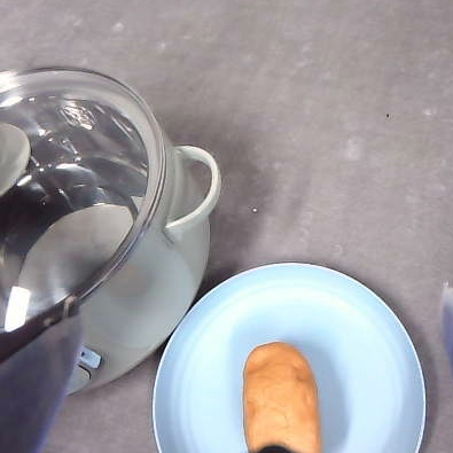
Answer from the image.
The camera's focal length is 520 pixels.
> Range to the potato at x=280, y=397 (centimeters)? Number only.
34.4
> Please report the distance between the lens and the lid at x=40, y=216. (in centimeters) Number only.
49.2
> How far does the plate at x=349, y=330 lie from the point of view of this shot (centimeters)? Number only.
41.5
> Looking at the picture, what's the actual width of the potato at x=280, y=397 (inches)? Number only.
2.0
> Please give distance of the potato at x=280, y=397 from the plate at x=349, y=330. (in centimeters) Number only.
9.5
